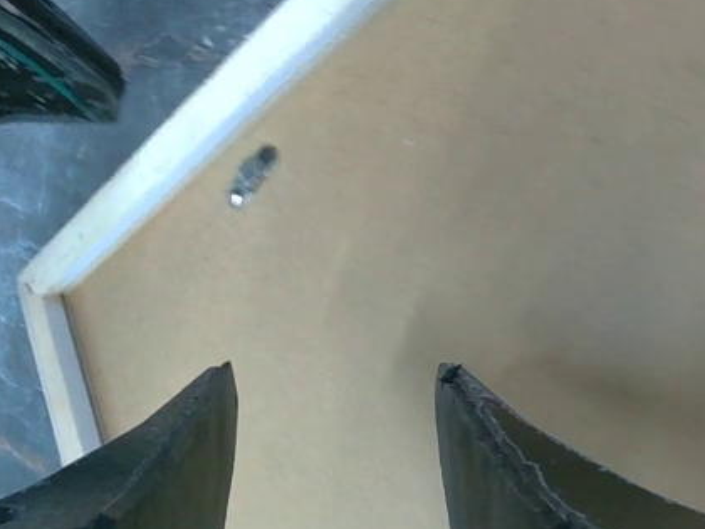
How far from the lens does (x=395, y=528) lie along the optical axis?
0.591 feet

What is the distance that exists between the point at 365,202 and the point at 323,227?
0.049ft

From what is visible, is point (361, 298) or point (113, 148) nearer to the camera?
point (361, 298)

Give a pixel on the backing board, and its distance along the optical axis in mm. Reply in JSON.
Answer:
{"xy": [642, 197], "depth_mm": 146}

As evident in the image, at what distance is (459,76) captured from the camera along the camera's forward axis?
0.562 ft

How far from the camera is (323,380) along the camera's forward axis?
195 millimetres

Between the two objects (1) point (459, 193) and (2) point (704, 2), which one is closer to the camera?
(2) point (704, 2)

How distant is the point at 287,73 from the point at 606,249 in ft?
0.33

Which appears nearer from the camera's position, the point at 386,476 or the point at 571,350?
the point at 571,350

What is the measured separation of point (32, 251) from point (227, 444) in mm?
211

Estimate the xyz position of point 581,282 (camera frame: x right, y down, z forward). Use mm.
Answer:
(48, 4, 153)

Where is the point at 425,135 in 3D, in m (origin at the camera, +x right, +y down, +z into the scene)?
(0.017, -0.031, 0.177)

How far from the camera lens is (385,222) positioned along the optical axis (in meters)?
0.18

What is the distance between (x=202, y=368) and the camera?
0.733ft

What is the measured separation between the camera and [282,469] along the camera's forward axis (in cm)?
20.3

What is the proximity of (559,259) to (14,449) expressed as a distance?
0.862 ft

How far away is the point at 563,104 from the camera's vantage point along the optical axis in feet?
0.51

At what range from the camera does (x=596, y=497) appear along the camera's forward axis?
8.0cm
